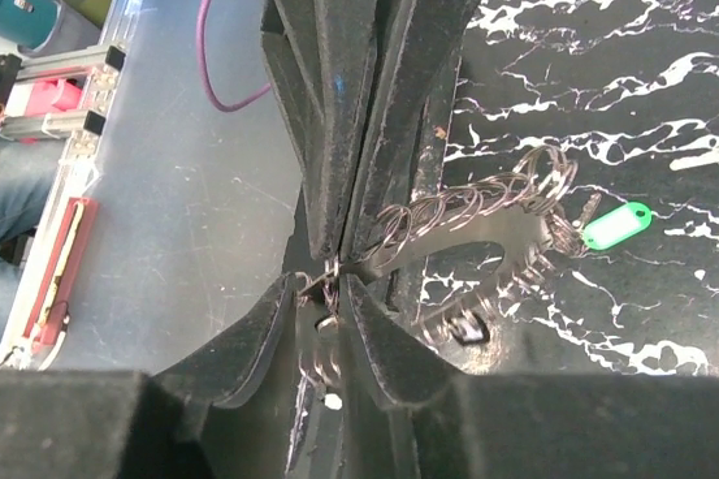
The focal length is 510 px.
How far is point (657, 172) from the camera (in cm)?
37.8
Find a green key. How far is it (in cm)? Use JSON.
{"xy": [628, 219], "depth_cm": 37.5}
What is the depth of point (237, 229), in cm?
57.1
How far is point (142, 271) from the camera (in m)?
0.632
